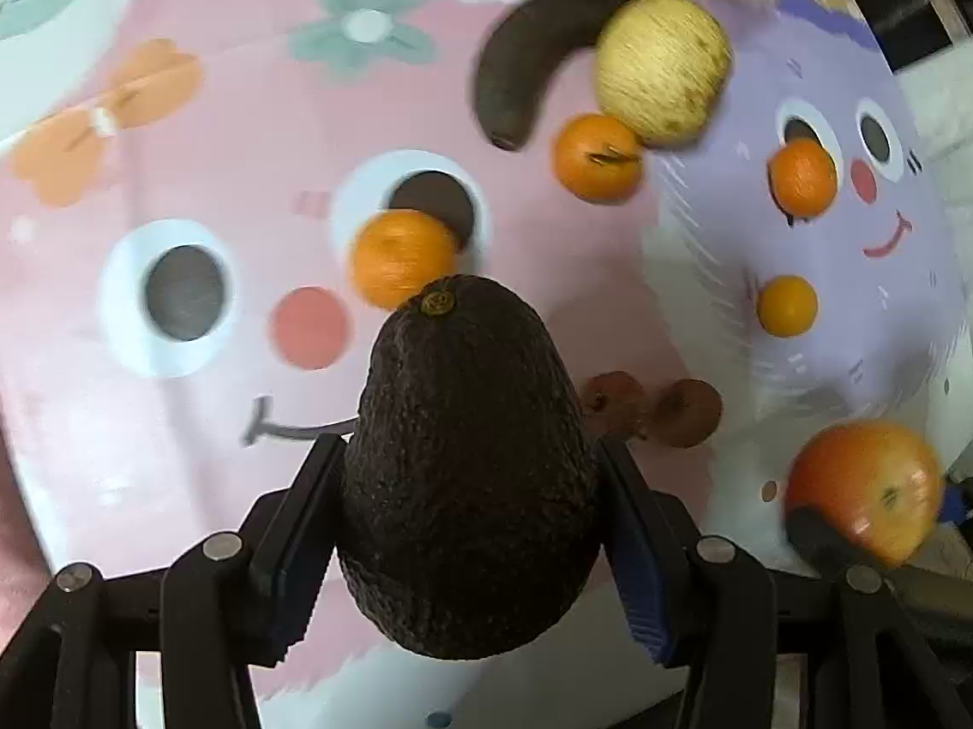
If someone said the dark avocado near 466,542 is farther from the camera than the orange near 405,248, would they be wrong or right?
wrong

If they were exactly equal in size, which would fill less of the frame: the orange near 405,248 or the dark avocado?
the orange

